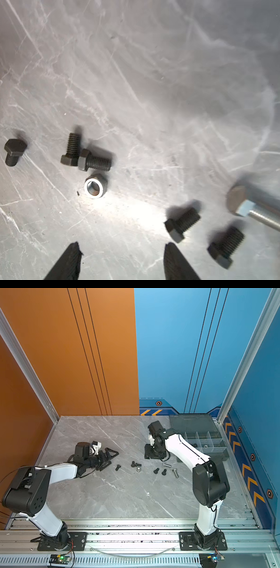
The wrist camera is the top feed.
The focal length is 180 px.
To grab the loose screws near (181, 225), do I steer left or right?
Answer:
right
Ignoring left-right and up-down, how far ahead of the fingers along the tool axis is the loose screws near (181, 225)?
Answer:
2.5 inches
